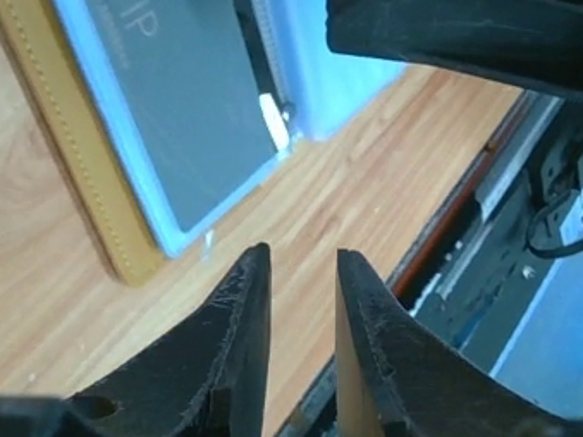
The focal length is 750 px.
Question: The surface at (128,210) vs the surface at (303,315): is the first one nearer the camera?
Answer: Yes.

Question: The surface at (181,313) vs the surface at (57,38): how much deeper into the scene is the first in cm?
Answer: 6.7 centimetres.

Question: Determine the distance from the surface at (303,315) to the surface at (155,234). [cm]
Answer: 10.1 centimetres.

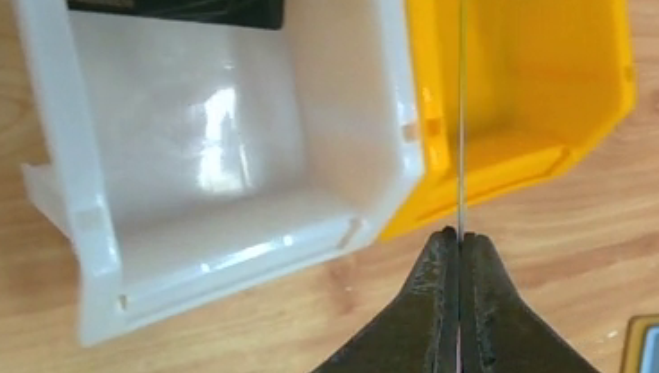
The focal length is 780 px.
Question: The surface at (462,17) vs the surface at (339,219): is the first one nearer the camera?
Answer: No.

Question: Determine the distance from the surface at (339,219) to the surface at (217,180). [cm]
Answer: 5.5 centimetres.

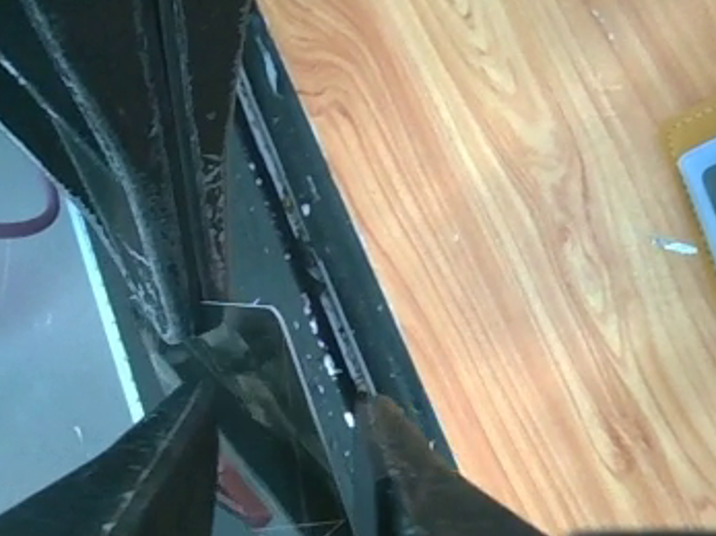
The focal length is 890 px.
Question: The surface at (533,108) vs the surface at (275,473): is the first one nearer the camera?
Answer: No.

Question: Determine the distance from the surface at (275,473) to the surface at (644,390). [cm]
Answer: 15.2 centimetres.

